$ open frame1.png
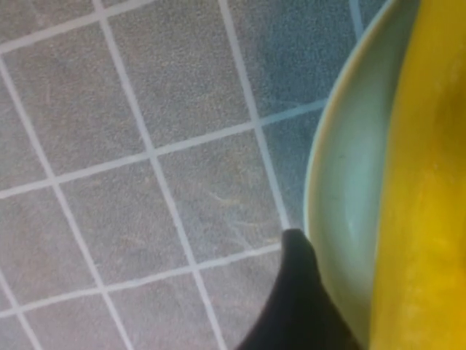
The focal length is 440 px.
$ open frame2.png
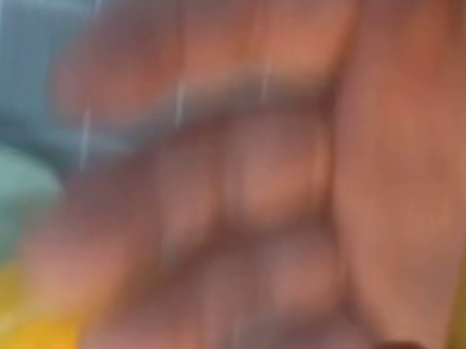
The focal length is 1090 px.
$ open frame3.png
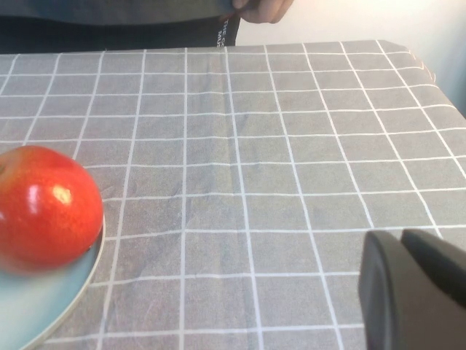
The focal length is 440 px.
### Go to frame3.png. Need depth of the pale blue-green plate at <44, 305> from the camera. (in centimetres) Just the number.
28.4

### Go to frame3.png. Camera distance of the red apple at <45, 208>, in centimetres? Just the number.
26.0

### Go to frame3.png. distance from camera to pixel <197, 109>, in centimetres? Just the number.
45.6

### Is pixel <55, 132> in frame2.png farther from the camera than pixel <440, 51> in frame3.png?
No

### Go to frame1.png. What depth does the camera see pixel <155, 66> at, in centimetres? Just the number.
15.0

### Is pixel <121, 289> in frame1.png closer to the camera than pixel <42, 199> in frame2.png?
Yes

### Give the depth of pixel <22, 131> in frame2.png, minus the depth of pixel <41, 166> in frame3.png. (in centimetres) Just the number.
13.6

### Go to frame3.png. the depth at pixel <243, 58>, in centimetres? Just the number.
53.6

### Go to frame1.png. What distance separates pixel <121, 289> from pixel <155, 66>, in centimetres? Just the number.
9.2

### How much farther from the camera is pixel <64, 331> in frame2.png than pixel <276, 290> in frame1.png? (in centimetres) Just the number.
26.9

